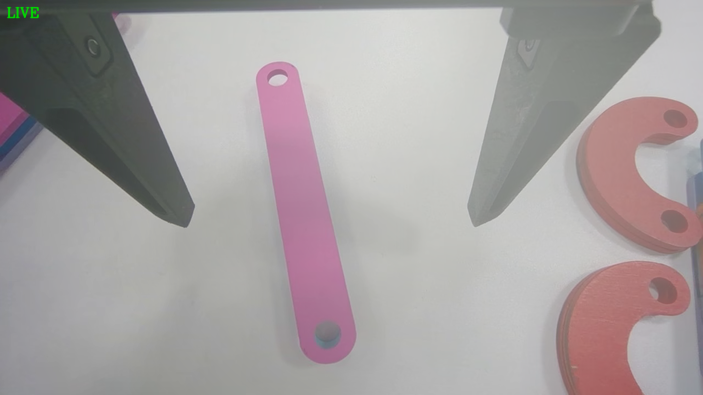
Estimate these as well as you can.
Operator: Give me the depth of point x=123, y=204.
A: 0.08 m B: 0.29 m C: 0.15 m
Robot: C: 0.15 m
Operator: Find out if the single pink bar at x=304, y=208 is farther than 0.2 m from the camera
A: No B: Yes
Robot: A: No
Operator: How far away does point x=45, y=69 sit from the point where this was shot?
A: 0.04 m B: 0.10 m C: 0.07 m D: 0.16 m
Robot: C: 0.07 m
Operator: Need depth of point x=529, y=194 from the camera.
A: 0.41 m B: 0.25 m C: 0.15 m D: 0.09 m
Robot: C: 0.15 m
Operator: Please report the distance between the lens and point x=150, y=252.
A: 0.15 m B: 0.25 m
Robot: A: 0.15 m
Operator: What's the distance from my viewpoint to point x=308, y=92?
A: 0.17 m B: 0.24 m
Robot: A: 0.17 m
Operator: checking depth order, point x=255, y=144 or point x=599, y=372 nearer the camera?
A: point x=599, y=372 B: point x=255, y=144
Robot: A: point x=599, y=372
